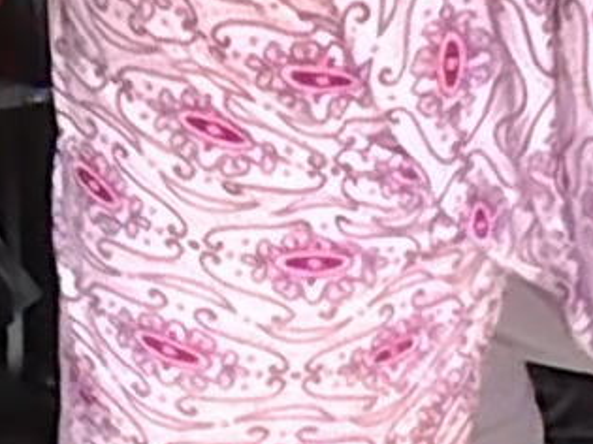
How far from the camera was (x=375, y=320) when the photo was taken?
10.69 inches

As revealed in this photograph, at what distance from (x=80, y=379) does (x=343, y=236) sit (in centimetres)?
6.8

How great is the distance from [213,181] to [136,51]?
0.027 metres

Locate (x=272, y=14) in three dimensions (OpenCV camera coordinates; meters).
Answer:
(-0.004, -0.035, 0.229)

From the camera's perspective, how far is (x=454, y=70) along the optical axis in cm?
23.9

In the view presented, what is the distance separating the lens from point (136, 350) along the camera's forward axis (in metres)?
0.269

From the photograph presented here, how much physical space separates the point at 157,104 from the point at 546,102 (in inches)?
2.69

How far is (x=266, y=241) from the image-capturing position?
0.254m

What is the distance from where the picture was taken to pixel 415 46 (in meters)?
0.232

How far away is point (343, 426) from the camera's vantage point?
0.278 meters

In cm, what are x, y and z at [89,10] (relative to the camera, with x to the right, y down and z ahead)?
(-3.8, -3.9, 25.1)

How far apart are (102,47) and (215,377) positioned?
67 millimetres

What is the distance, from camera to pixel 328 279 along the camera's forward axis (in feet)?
0.854

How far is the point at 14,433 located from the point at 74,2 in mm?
721

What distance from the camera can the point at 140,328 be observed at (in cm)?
26.7

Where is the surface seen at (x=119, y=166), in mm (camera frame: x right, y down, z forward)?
(-34, -11, 258)

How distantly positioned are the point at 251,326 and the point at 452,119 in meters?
0.054

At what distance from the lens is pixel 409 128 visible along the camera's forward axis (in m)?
0.243
